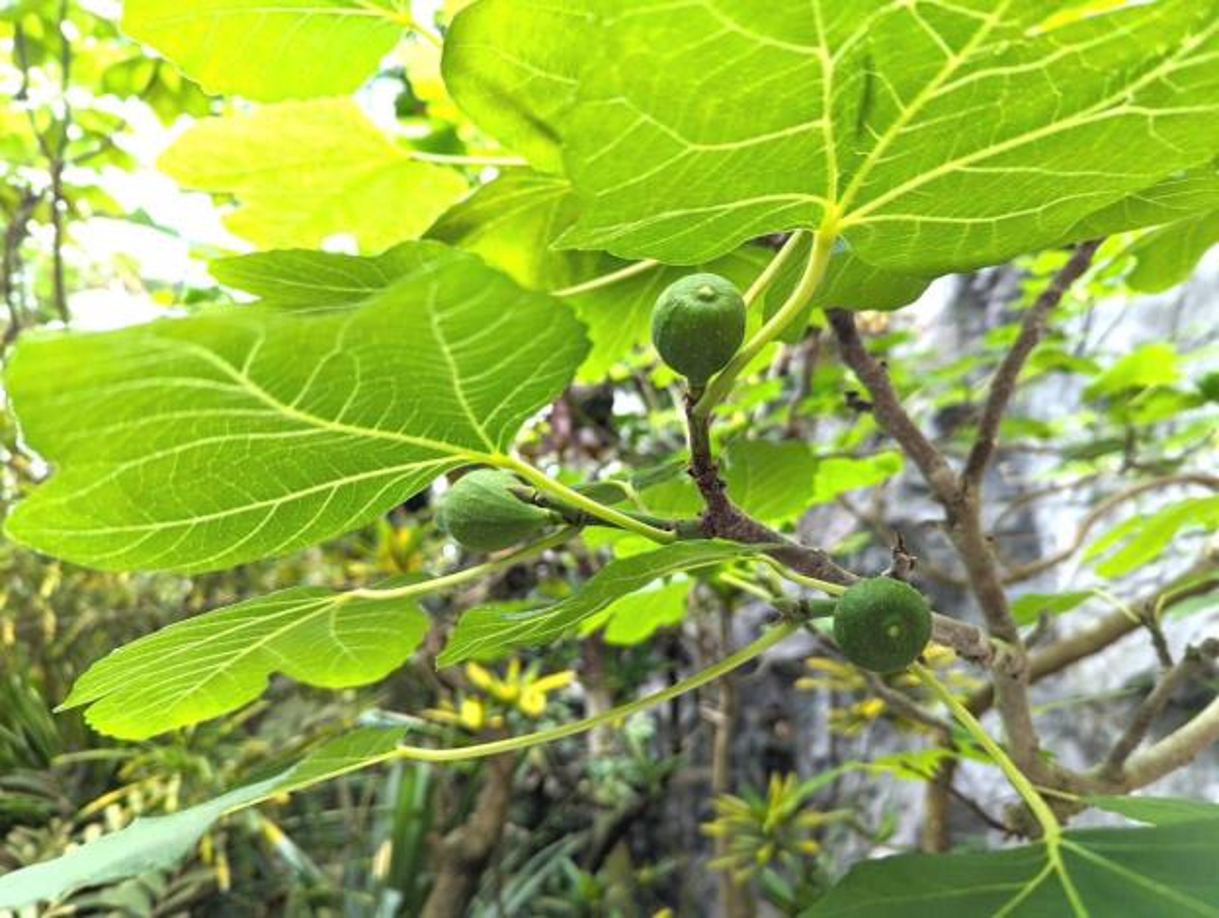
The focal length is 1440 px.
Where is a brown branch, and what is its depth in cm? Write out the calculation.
Pixel: (962, 540)
Edges: (848, 313), (1055, 782)
Apparent span = √((1055 − 848)² + (782 − 313)²) = 513 px
True span ≈ 22.3 cm
Depth = focal length × true span / apparent span = 1440 × 22.3 / 513 = 62.6 cm
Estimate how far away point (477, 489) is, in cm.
48.3
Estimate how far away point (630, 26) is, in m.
0.366
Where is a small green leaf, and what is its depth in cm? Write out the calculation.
Pixel: (247, 657)
Edges: (63, 704), (422, 614)
Apparent span = √((422 − 63)² + (704 − 614)²) = 370 px
True span ≈ 13.6 cm
Depth = focal length × true span / apparent span = 1440 × 13.6 / 370 = 52.9 cm
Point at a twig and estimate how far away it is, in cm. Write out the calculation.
Pixel: (1018, 362)
Edges: (966, 485), (1083, 243)
Apparent span = √((1083 − 966)² + (485 − 243)²) = 269 px
True span ≈ 12.3 cm
Depth = focal length × true span / apparent span = 1440 × 12.3 / 269 = 65.8 cm
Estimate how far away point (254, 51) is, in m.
0.546
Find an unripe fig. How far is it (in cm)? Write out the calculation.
Pixel: (489, 512)
Edges: (438, 504), (551, 520)
Apparent span = √((551 − 438)² + (520 − 504)²) = 114 px
True span ≈ 3.8 cm
Depth = focal length × true span / apparent span = 1440 × 3.8 / 114 = 48.0 cm
